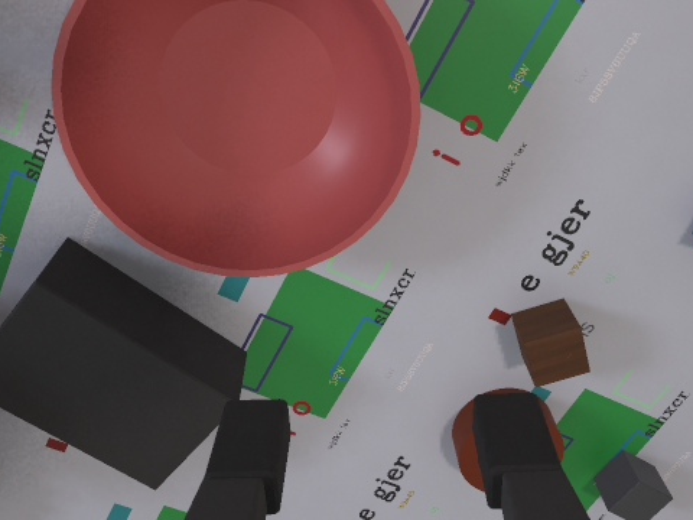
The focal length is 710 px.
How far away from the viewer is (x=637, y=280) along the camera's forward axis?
312 mm

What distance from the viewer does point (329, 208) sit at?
0.270 metres

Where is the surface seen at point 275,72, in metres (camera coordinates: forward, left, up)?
(0.261, 0.026, 0.068)

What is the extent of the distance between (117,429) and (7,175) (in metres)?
0.110

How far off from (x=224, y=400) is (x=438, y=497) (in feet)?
0.468

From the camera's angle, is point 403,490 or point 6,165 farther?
point 403,490

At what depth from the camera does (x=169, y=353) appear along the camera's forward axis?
0.282 metres

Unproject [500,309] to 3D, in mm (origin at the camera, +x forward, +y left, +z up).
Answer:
(317, -69, -22)

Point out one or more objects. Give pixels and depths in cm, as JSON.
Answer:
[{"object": "bowl", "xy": [237, 124], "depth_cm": 27.0}, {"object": "box", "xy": [109, 367], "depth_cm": 27.8}, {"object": "cube", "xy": [550, 343], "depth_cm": 29.6}]

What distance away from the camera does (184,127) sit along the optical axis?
270 mm

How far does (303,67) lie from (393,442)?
0.188 m

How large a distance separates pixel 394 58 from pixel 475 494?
236 mm

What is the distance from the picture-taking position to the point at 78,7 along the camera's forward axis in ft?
0.713

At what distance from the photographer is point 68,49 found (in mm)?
225

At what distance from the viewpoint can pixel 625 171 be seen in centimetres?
28.8

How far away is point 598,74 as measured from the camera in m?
0.269

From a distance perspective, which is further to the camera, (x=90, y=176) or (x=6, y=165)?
(x=6, y=165)
